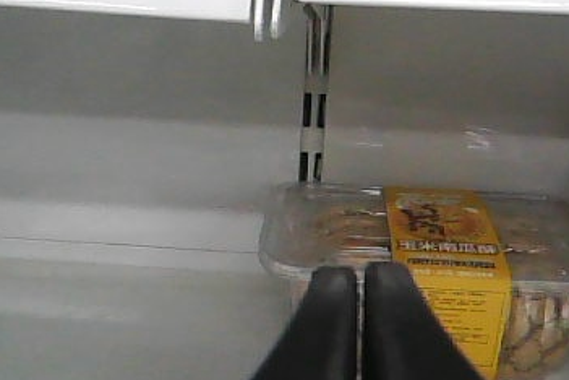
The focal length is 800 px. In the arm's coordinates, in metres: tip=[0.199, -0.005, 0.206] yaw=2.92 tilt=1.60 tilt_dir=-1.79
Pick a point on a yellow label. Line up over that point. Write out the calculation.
Yellow label: pixel (441, 229)
Where the gripper would land: below the image
Error right in the image ≈ 0.076 m
Error up in the image ≈ 0.390 m
Image right, in the arm's axes = (cos(yaw), sin(yaw)) = (cos(2.92), sin(2.92)) = (-0.976, 0.220)
Image up, in the arm's axes = (-sin(yaw), cos(yaw)) = (-0.220, -0.976)
Move = error right × image right + error up × image up = 0.076 × (-0.976, 0.220) + 0.390 × (-0.220, -0.976) = (-0.160, -0.364) m
New position = tip + move = (0.199, -0.005) + (-0.160, -0.364) = (0.039, -0.369) m
Length of the move = √((-0.160)² + (-0.364)²) = 0.398 m
Lined up already (within 0.02 m)? 0.398 ≥ 0.02, so no
